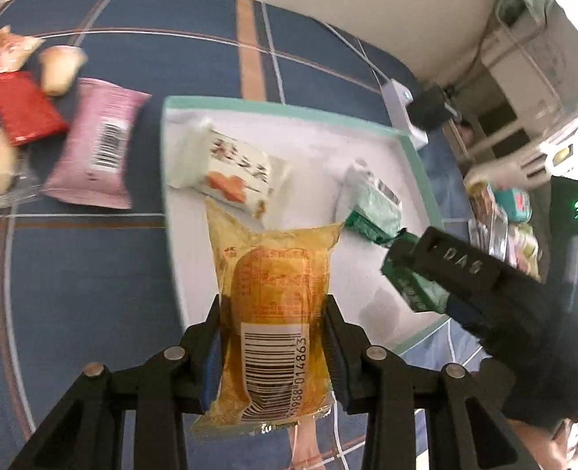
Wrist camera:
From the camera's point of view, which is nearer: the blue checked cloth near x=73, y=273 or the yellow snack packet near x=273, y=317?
the yellow snack packet
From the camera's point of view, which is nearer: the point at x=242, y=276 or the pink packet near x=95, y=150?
the point at x=242, y=276
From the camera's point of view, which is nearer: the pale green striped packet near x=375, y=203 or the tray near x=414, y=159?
the pale green striped packet
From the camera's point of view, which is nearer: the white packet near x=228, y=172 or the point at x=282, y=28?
the white packet near x=228, y=172
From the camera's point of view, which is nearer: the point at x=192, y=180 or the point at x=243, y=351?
the point at x=243, y=351
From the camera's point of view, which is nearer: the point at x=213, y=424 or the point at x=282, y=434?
the point at x=213, y=424
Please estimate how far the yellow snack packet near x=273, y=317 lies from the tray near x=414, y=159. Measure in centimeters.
30.8 centimetres
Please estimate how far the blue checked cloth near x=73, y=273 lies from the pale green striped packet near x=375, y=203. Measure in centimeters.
25.2 centimetres
